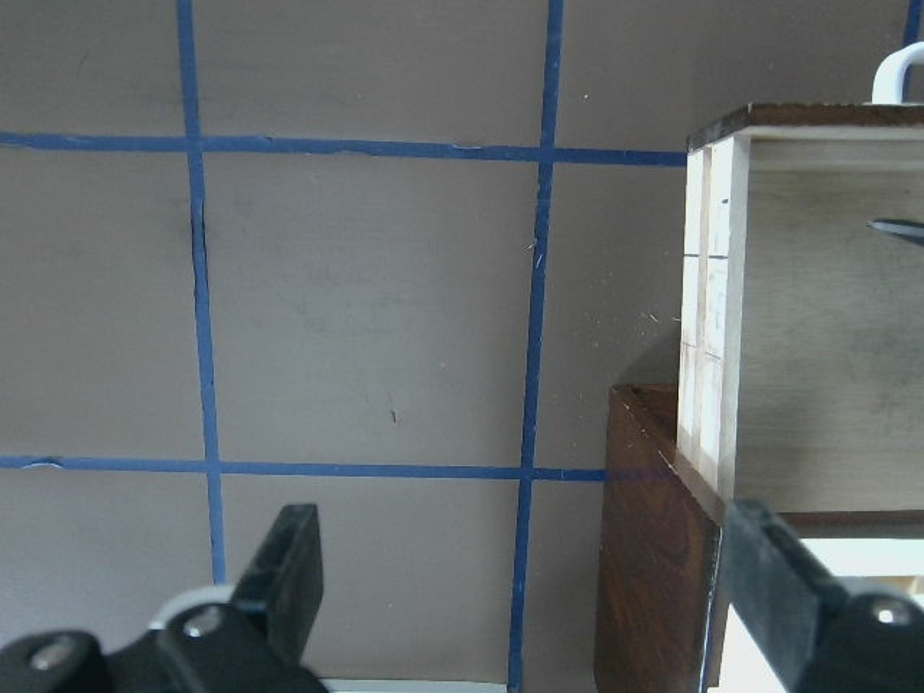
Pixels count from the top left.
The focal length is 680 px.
Question: How far are the pincers' tips from the white handle near 890,75?
[A] 6.1 in [B] 11.7 in
Answer: B

